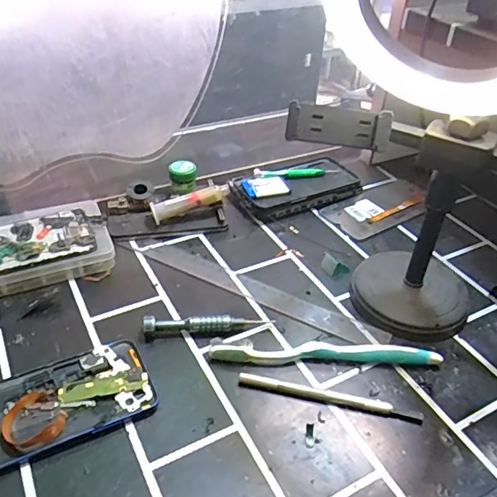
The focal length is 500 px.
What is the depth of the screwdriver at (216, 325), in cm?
42.6
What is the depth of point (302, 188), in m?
0.589
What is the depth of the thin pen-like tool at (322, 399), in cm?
37.7
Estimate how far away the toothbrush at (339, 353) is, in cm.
40.6
